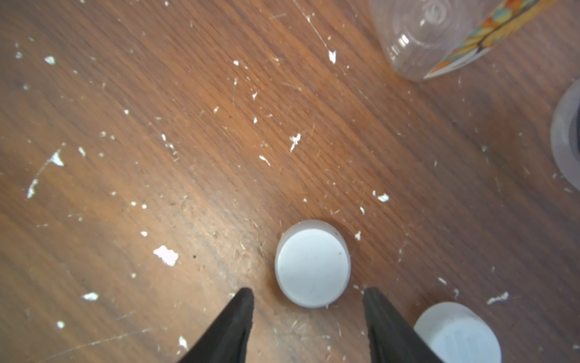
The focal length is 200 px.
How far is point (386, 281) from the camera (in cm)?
11.7
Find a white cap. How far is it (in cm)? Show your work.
Position in the image: (313, 266)
Endpoints: (274, 263), (350, 263)
Span in the image = 350 - 274 = 76 px
Actual span: about 4.0 cm
Depth = focal length * actual span / span in the image = 200 * 4.0 / 76 = 10.5 cm
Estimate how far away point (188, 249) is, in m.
0.116
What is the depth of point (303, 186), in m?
0.118
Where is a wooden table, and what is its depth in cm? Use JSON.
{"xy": [156, 125], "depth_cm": 11.9}
